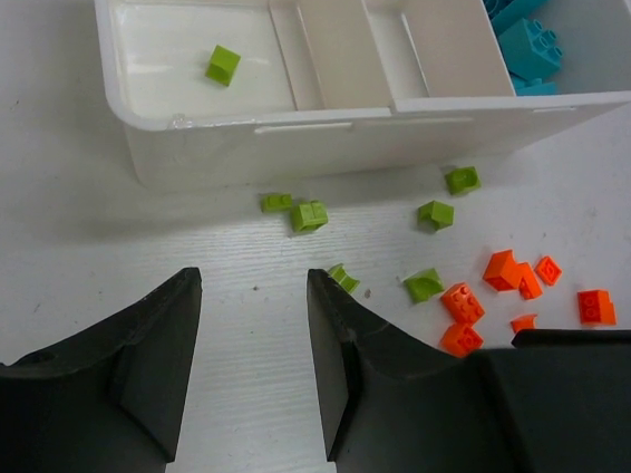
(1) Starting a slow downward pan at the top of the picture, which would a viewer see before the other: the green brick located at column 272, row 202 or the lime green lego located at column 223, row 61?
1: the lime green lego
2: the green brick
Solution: 1
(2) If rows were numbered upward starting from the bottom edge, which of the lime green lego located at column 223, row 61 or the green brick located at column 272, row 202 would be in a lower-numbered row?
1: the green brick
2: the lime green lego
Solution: 1
